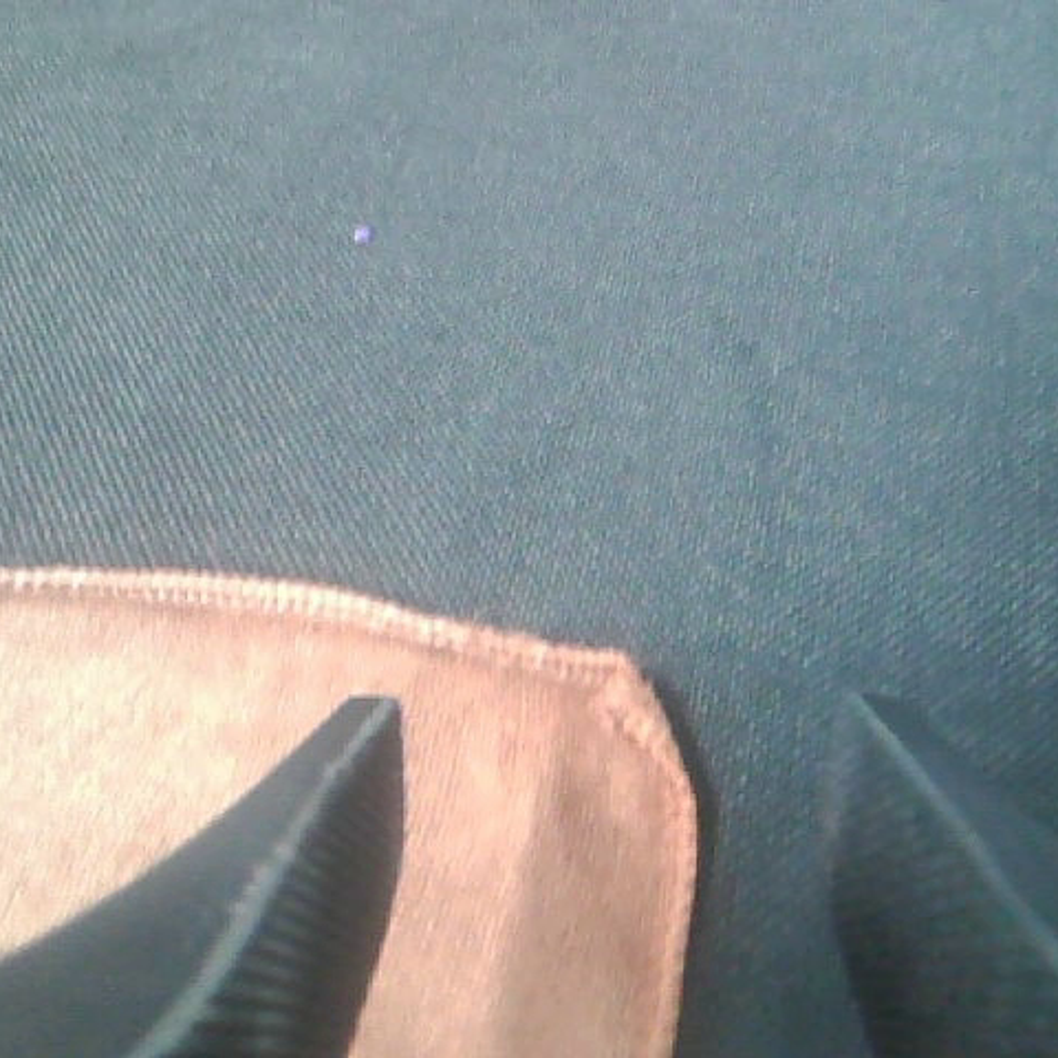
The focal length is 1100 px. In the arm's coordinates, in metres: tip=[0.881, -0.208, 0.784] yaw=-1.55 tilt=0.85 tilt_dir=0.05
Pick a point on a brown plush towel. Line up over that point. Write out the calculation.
Brown plush towel: at (95, 710)
Going straight down, the gripper lands at: (616, 829)
Error right in the image ~ -0.074 m
Error up in the image ~ 0.018 m
Image right, in the arm's axes = (cos(yaw), sin(yaw)) = (cos(-1.55), sin(-1.55)) = (0.021, -1.000)
Image up, in the arm's axes = (-sin(yaw), cos(yaw)) = (1.000, 0.021)
Move = error right * image right + error up * image up = -0.074 * (0.021, -1.000) + 0.018 * (1.000, 0.021) = (0.016, 0.074) m
New position = tip + move = (0.881, -0.208) + (0.016, 0.074) = (0.897, -0.134) m
Length of the move = sqrt(0.016**2 + 0.074**2) = 0.076 m
Already lined up (within 0.02 m)? 0.076 >= 0.02, so no
